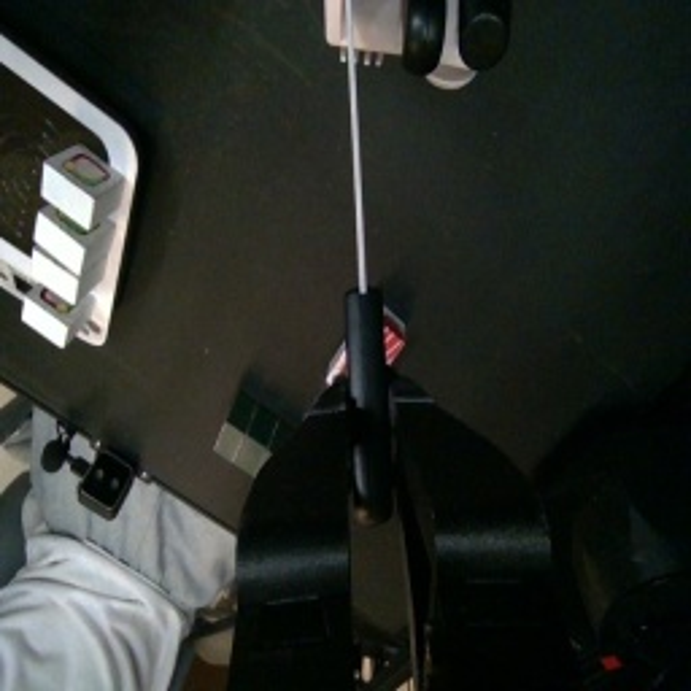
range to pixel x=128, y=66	30.9 centimeters
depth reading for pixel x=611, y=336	34.2 centimeters
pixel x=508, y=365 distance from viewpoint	36.7 centimeters
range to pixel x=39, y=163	32.2 centimeters
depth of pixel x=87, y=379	45.1 centimeters
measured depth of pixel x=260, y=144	32.0 centimeters
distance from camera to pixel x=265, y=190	33.4 centimeters
